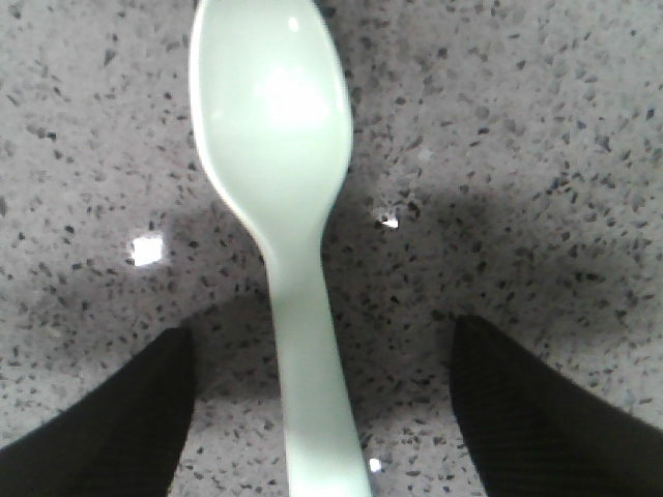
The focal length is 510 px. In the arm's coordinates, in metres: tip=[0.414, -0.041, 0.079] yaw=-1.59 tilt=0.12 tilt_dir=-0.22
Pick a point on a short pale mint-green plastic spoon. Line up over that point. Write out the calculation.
Short pale mint-green plastic spoon: pixel (270, 106)
Going straight down, the gripper lands at: (320, 348)
Error right in the image ≈ -0.011 m
Error up in the image ≈ 0.057 m
Image right, in the arm's axes = (cos(yaw), sin(yaw)) = (cos(-1.59), sin(-1.59)) = (-0.019, -1.000)
Image up, in the arm's axes = (-sin(yaw), cos(yaw)) = (1.000, -0.019)
Move = error right · image right + error up · image up = -0.011 · (-0.019, -1.000) + 0.057 · (1.000, -0.019) = (0.057, 0.010) m
New position = tip + move = (0.414, -0.041) + (0.057, 0.010) = (0.471, -0.031) m
Length of the move = √(0.057² + 0.010²) = 0.058 m
Lined up already (within 0.02 m)? 0.058 ≥ 0.02, so no
